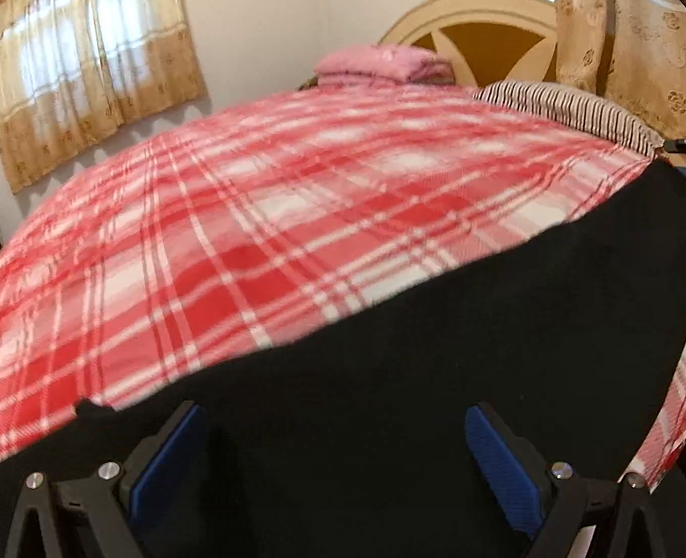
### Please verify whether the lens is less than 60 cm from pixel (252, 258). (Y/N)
Y.

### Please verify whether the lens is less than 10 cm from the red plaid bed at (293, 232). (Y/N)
N.

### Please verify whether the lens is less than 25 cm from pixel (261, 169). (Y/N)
N.

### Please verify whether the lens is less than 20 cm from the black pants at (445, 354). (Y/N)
Y.

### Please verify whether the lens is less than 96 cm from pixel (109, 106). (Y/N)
N.

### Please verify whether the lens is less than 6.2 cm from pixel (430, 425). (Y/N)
N.

